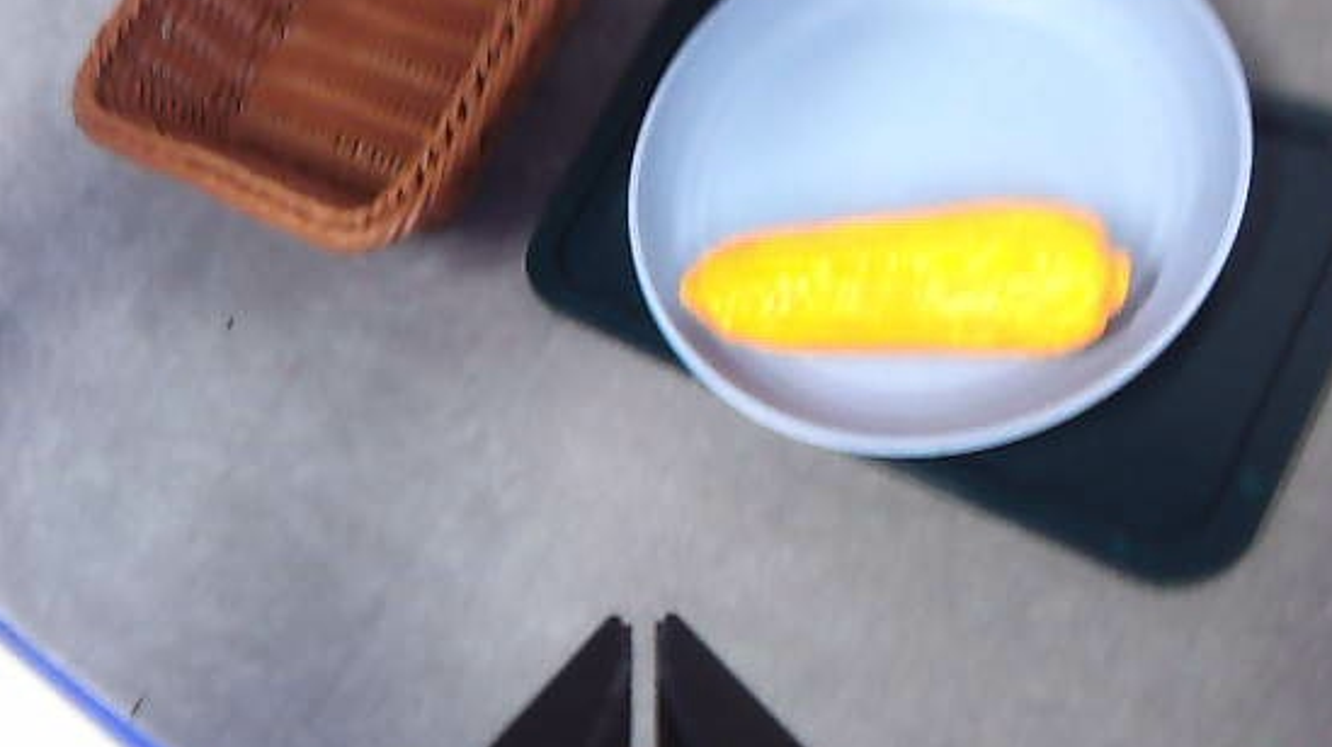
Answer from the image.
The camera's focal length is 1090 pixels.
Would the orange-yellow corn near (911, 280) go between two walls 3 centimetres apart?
nope
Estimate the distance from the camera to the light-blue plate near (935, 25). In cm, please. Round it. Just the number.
40
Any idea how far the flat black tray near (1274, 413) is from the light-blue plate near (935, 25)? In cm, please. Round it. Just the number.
18
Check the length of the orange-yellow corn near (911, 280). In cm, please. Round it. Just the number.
14
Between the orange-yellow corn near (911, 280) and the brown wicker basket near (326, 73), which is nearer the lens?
orange-yellow corn
